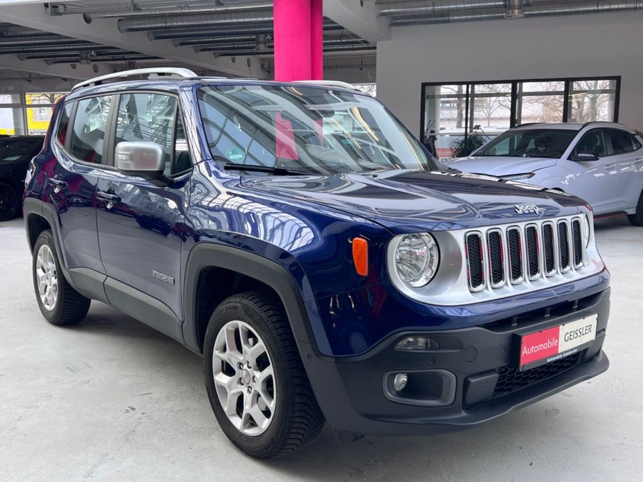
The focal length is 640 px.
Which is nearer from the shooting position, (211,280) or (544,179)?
(211,280)

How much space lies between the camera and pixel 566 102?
14.5 metres

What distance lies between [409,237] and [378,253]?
6.0 inches

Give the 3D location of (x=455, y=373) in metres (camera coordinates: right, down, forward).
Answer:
(0.47, 0.47, 2.26)

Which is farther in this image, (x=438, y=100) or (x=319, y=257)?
(x=438, y=100)

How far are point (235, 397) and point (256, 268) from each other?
0.66 meters

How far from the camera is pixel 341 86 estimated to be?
400cm

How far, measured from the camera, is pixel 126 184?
136 inches

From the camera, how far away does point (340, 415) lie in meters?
2.31

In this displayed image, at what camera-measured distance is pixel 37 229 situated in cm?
486

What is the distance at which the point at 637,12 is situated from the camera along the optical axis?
1346 centimetres

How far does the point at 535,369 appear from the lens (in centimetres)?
260

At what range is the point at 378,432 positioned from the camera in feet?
7.56

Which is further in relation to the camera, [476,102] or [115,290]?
[476,102]

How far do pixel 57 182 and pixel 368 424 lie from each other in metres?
2.87

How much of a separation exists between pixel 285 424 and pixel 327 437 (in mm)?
578

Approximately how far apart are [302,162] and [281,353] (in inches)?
43.3

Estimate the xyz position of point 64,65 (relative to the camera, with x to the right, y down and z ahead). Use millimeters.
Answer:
(-9887, -6767, 24688)

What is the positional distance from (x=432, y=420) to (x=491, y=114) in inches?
553

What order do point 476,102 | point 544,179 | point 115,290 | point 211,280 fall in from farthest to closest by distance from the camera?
1. point 476,102
2. point 544,179
3. point 115,290
4. point 211,280

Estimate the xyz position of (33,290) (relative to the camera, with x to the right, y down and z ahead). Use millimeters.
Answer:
(-2635, 457, 5875)

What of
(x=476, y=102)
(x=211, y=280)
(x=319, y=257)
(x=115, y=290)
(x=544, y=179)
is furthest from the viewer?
(x=476, y=102)

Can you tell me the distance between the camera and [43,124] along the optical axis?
109 ft
